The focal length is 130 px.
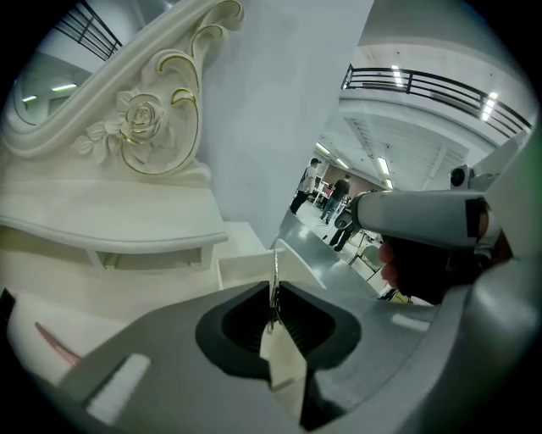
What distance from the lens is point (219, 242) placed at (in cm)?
13.4

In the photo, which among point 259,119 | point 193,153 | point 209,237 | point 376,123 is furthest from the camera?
point 376,123

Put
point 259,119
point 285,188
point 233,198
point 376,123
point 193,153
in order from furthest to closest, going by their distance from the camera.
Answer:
point 376,123 → point 285,188 → point 233,198 → point 259,119 → point 193,153

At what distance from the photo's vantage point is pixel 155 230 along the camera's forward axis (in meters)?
0.096

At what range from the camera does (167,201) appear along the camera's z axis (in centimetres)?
14.1

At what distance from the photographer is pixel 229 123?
21.2cm

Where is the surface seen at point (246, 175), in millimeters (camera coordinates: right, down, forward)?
(-61, -102, 295)

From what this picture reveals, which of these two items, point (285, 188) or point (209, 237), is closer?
point (209, 237)

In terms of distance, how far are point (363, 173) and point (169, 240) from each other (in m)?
5.387

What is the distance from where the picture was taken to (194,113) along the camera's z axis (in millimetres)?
133

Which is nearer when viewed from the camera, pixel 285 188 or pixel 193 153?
pixel 193 153

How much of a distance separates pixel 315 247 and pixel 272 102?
7.319ft

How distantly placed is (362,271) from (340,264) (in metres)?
0.557

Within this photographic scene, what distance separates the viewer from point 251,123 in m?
0.234

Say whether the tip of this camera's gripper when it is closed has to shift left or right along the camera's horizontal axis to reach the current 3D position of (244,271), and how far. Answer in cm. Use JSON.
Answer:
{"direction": "left", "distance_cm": 4.8}

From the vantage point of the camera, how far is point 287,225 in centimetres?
246.8

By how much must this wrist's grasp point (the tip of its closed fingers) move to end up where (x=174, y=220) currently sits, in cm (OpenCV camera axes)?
(-11.4, -5.1, 0.9)

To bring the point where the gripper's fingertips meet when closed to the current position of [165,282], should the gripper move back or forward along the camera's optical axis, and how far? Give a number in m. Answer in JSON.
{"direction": "forward", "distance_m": 0.021}

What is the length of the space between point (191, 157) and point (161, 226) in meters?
0.120

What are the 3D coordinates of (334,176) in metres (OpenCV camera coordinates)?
(2.286, -1.539, 4.344)

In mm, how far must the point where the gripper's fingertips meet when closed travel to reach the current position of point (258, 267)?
78

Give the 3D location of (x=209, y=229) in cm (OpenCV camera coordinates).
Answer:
(-6.9, 1.2, 13.3)

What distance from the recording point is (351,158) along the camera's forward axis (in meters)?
3.637

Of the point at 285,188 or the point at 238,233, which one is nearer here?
the point at 238,233

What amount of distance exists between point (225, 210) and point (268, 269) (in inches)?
7.50

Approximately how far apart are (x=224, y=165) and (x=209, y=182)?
2.58 inches

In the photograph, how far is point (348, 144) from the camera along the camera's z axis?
308.0cm
